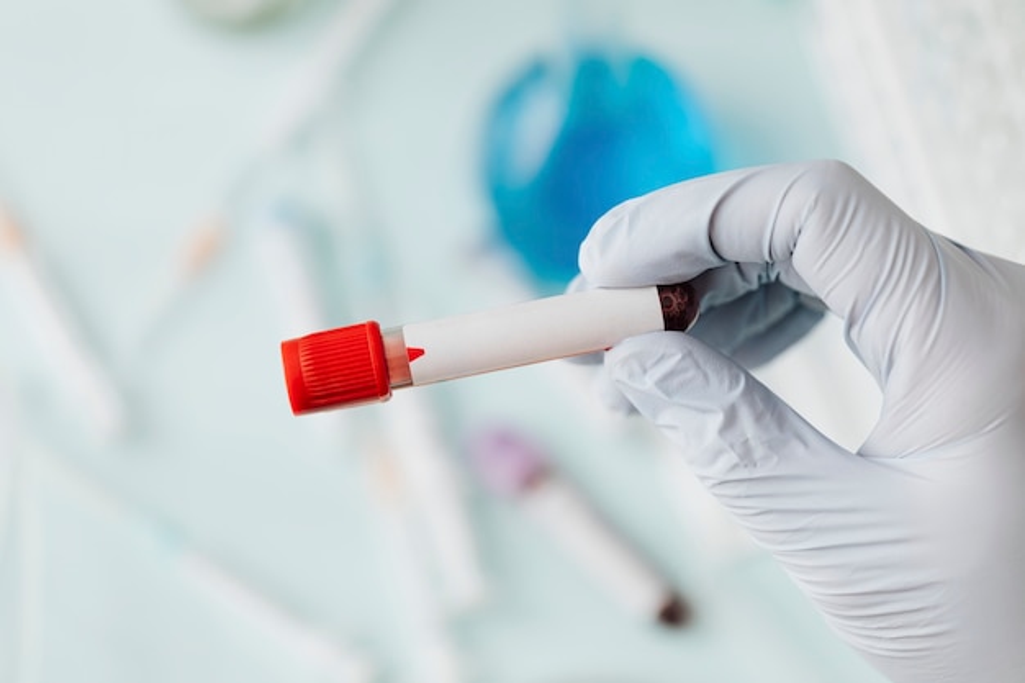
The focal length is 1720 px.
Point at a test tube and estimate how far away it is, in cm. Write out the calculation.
Pixel: (472, 343)
Edges: (285, 379), (695, 300)
Size in pixels = √((695 - 285)² + (379 - 300)²) = 418 px
Real size ≈ 7.9 cm
Distance from the camera = focal length × real size / size in pixels = 1720 × 7.9 / 418 = 32.5 cm
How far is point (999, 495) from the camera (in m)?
0.324
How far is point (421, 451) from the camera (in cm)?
48.4
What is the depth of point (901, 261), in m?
0.327
